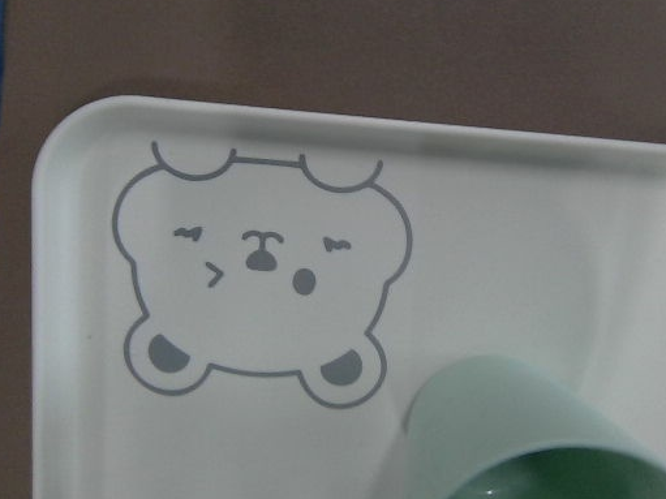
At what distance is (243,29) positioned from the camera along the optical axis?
0.653 feet

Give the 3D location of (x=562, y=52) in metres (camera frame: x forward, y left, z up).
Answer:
(0.196, -0.077, 0.066)

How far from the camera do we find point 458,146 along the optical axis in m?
0.200

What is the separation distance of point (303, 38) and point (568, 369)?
149 millimetres

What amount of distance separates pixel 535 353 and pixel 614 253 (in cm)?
4.5

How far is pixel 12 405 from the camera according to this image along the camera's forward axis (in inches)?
8.94

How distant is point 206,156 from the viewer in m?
0.205

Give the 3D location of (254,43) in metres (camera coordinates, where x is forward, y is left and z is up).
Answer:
(0.200, 0.026, 0.069)

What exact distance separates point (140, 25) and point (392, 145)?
3.65 inches

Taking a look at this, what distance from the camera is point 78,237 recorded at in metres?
0.210

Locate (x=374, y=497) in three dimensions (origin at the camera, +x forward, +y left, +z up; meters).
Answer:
(0.226, -0.016, -0.092)

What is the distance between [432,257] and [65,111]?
0.134m

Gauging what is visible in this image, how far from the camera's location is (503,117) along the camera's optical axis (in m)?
0.200

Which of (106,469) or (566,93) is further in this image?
(106,469)

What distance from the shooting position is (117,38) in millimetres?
202

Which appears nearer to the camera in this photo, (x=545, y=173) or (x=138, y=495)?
(x=545, y=173)

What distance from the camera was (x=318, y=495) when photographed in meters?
0.227

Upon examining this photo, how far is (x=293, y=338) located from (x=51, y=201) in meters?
0.093

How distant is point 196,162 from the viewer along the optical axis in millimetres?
205

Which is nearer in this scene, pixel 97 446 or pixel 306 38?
pixel 306 38

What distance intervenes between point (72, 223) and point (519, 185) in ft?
0.500
